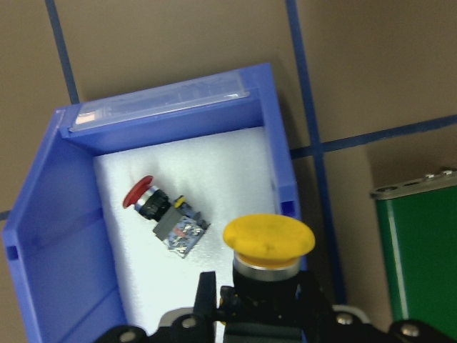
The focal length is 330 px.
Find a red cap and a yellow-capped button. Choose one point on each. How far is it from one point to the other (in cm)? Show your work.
Red cap: at (138, 189), depth ≈ 29.3 cm
Yellow-capped button: at (265, 239), depth ≈ 14.1 cm
Gap across the image ≈ 9.7 cm
Depth gap = 29.3 - 14.1 = 15.2 cm
Straight-line distance = √(gap across the image² + depth gap²) = √(9.7² + 15.2²) = 18.0 cm
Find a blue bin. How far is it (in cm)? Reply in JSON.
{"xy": [58, 248], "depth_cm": 26.4}
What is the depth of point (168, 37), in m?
0.336
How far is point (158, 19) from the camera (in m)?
0.334
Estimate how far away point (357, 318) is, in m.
0.113
